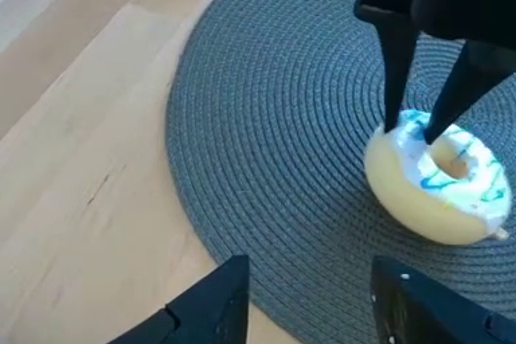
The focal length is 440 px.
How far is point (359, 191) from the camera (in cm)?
27.8
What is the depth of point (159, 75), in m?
0.307
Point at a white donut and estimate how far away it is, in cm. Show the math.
Position in the image: (453, 208)
Endpoints: (368, 145), (507, 214)
Apparent span = √((507 − 368)² + (214 − 145)²) = 155 px
Physical span ≈ 8.3 cm
Depth = focal length × physical span ÷ apparent span = 440 × 8.3 ÷ 155 = 23.6 cm
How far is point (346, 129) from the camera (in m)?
0.298
